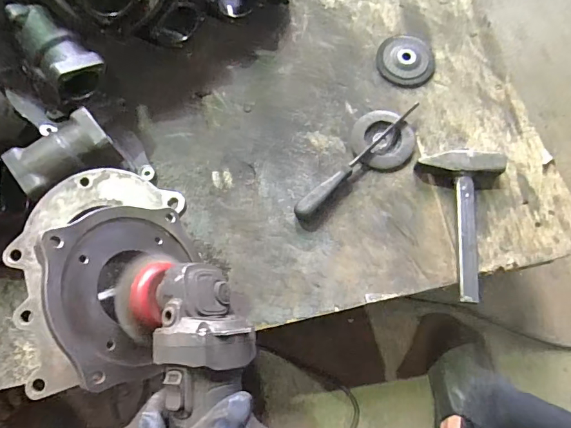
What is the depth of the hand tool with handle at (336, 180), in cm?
66.2
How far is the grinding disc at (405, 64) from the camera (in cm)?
72.4
